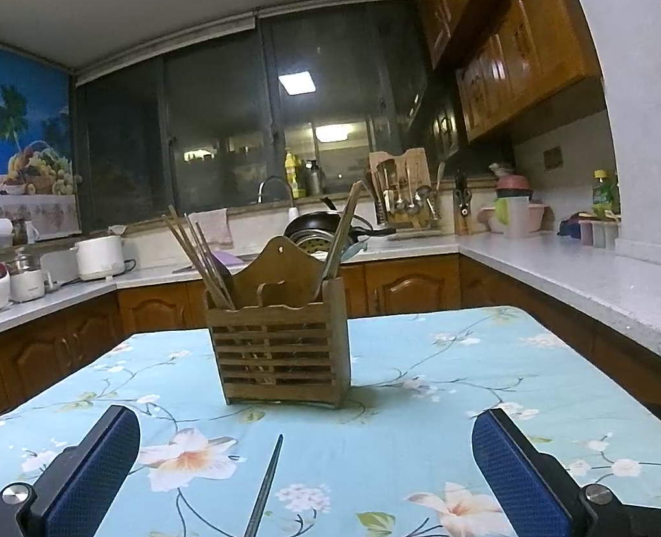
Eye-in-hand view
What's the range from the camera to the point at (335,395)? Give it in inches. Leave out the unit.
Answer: 15.6
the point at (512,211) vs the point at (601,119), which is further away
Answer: point at (512,211)
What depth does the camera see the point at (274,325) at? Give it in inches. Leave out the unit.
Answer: 15.7
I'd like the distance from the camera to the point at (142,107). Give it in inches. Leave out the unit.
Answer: 91.7
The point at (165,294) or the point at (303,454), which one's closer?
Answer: point at (303,454)
